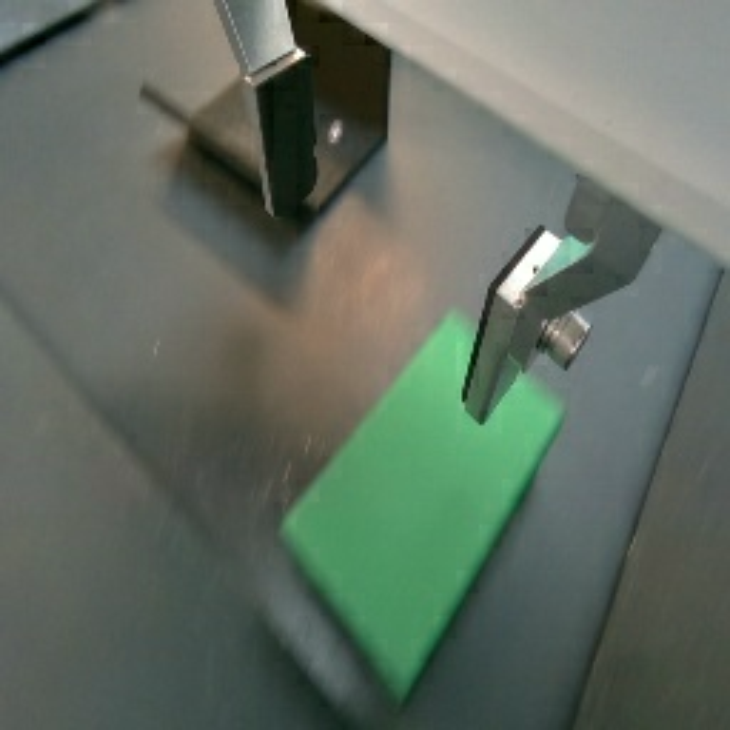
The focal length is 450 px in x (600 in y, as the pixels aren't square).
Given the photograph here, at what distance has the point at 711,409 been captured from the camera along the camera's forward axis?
0.637 ft

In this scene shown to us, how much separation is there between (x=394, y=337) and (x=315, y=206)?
8.4 centimetres

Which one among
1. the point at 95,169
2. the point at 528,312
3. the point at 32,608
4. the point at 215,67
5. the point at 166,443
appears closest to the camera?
the point at 528,312

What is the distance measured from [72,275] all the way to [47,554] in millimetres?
157

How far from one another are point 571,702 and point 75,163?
36.2 cm

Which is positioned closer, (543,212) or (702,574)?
(702,574)

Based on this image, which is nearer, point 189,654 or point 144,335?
point 189,654

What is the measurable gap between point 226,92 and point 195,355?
17.4cm

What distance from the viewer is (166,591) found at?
153 millimetres

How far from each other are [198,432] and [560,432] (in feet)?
0.565

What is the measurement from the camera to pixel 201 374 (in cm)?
22.6

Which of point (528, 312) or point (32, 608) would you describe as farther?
point (32, 608)

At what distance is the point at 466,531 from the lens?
0.155 meters

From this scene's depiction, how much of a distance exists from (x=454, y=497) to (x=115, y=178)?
271mm

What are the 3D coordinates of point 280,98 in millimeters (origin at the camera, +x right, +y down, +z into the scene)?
(-25, -66, 146)

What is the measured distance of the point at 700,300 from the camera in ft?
0.806

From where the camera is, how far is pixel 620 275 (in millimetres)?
87

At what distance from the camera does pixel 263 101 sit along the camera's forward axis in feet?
0.466

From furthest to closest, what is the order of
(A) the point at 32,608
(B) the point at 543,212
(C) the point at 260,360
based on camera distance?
(B) the point at 543,212
(C) the point at 260,360
(A) the point at 32,608

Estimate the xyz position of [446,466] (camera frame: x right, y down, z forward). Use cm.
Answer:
(3.3, 2.8, 16.6)

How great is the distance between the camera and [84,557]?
147 millimetres

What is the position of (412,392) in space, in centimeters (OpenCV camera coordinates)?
(2.2, 0.8, 18.0)

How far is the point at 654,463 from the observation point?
0.203 meters
